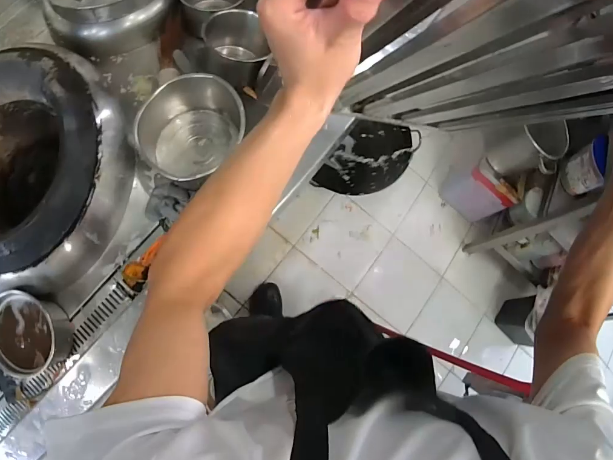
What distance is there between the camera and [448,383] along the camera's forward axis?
1548 millimetres

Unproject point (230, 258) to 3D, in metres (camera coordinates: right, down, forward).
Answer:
(-0.068, 0.026, 0.334)

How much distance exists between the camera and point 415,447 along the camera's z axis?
23.0 cm

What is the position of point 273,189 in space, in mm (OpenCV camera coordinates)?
(-27, -34, 309)

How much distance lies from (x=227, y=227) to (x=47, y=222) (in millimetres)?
411

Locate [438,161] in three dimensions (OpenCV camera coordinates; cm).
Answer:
(64.5, -30.6, 170.9)

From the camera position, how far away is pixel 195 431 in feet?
0.704

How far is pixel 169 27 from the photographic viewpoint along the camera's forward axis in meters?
0.693

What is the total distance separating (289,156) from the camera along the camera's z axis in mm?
290

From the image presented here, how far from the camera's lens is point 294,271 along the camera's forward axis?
1.492m

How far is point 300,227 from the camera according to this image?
150.7 cm

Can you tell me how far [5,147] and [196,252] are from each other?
792 mm

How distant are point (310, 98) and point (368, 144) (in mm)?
1330

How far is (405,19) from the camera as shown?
0.218 m

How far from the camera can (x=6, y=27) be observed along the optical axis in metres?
0.657
